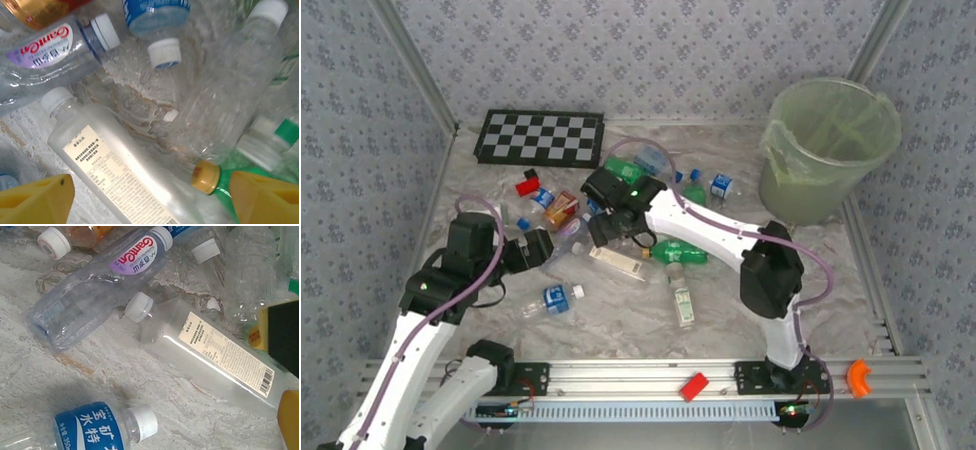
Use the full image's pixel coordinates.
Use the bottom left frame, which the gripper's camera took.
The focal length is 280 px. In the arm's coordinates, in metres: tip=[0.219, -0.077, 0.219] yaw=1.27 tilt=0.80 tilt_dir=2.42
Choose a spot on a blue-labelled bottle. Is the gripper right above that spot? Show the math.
Blue-labelled bottle: pixel (92, 442)
Spot straight below the gripper: (55, 389)
Offset right in the picture ≈ 0.023 m
Offset up in the picture ≈ -0.040 m
Picture right, in the arm's axes = (cos(yaw), sin(yaw)) = (cos(1.27), sin(1.27)) = (0.296, 0.955)
Picture up, in the arm's axes = (-sin(yaw), cos(yaw)) = (-0.955, 0.296)
Move = offset right × picture right + offset up × picture up = 0.023 × (0.296, 0.955) + (-0.040) × (-0.955, 0.296) = (0.045, 0.010) m
Goal = tip + move = (0.219, -0.077) + (0.045, 0.010) = (0.264, -0.067) m
Distance to move = √(0.045² + 0.010²) = 0.046 m
Lined up (within 0.02 m)? 0.046 ≥ 0.02, so no
